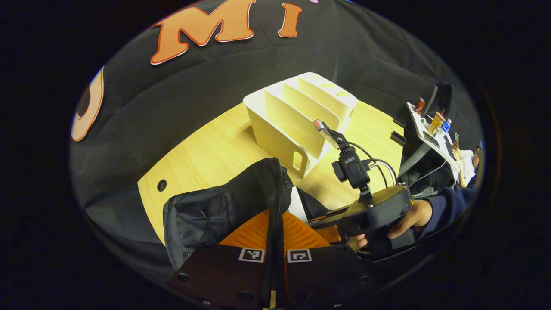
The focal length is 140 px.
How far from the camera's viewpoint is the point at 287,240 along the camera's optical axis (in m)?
0.09

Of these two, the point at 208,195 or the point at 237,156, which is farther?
the point at 237,156

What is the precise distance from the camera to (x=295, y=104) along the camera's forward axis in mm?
432

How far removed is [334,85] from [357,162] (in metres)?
0.41

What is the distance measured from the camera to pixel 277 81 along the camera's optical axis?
62.9 centimetres

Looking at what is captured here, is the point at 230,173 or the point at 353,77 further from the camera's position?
the point at 353,77

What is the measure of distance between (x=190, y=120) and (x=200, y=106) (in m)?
0.08

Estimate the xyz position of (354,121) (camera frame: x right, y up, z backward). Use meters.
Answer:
(0.351, 0.182, -0.515)

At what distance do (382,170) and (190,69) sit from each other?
0.78 m

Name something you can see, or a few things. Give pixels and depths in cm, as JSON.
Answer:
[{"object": "emptied bookshelf", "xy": [297, 116], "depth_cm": 35.4}]

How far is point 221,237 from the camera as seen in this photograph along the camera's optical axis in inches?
9.90

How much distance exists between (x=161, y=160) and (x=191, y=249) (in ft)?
1.48

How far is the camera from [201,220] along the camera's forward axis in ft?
0.90

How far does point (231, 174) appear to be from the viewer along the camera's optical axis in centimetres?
41.3

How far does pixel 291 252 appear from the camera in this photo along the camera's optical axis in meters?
0.07

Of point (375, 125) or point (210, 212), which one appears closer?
point (210, 212)

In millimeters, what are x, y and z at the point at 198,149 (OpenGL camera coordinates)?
(-299, 38, -481)

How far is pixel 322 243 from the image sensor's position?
0.08m
